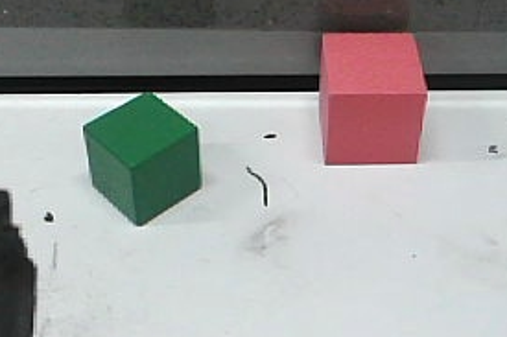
Would it be false to say the pink cube at (373,72) is to the right of the green cube at (142,146) from the camera's view?
Answer: No.
If I want to set a napkin beside the pink cube at (373,72) on the side away from the green cube at (142,146), which side of the pink cube at (373,72) is that in the image, right or left?
Answer: Right.
If a scanner read this picture from top to bottom, which of the pink cube at (373,72) or the green cube at (142,146) would get scanned first?
Answer: The pink cube.
With a gradient filter shading the upper part of the frame, which of the pink cube at (373,72) or the green cube at (142,146) receives heavier shading?
Answer: The pink cube.
